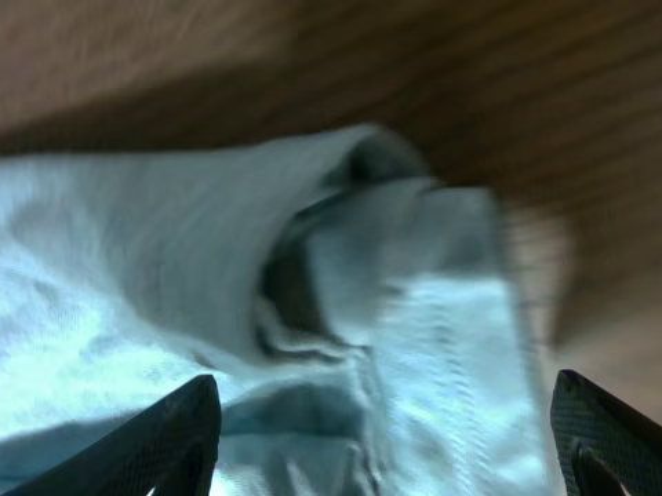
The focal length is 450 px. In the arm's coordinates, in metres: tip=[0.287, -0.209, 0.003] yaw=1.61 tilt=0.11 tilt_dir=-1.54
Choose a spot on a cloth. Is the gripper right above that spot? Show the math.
Cloth: at (280, 266)
Spot straight below the gripper: (386, 373)
Gap right in the image ≈ -0.021 m
Gap up in the image ≈ 0.030 m
Image right, in the arm's axes = (cos(yaw), sin(yaw)) = (cos(1.61), sin(1.61)) = (-0.039, 0.999)
Image up, in the arm's axes = (-sin(yaw), cos(yaw)) = (-0.999, -0.039)
Move = gap right * image right + gap up * image up = -0.021 * (-0.039, 0.999) + 0.030 * (-0.999, -0.039) = (-0.029, -0.022) m
Goal = tip + move = (0.287, -0.209) + (-0.029, -0.022) = (0.258, -0.231) m
Length of the move = sqrt((-0.029)^2 + (-0.022)^2) = 0.036 m
Lined up (within 0.02 m)? 0.036 >= 0.02, so no
